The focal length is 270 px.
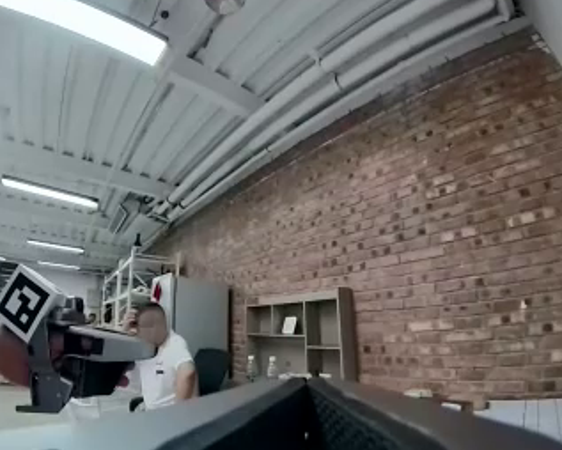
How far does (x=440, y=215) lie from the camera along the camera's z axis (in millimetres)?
1184

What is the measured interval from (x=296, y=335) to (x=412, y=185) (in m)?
1.12

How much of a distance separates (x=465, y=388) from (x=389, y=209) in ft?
3.22

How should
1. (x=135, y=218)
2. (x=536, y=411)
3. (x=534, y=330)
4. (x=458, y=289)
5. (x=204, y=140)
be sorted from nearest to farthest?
(x=536, y=411), (x=534, y=330), (x=458, y=289), (x=204, y=140), (x=135, y=218)

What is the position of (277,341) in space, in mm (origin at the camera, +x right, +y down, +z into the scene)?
(-34, 832, 1818)

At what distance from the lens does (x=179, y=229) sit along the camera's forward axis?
3818 millimetres

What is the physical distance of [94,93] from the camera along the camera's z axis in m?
1.99

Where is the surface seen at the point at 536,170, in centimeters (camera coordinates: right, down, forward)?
(110.3, -26.5, 87.8)

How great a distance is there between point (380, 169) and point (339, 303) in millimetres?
819

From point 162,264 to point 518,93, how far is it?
3.70 m

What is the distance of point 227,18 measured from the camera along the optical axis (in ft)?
4.97

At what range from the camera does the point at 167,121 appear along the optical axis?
241.3cm

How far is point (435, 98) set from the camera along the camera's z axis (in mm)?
1333

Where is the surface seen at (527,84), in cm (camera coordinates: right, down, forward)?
(118.9, -73.6, 94.4)

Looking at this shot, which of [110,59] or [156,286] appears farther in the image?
[156,286]

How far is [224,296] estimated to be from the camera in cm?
232.8

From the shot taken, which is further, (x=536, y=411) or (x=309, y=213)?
(x=309, y=213)

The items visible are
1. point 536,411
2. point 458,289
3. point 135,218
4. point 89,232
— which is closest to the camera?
point 536,411

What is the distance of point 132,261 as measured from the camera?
3001 millimetres

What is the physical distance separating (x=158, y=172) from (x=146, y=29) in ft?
7.40

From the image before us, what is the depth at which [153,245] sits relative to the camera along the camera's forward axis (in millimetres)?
4745

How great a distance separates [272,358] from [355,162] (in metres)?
1.30

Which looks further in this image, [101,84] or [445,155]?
[101,84]
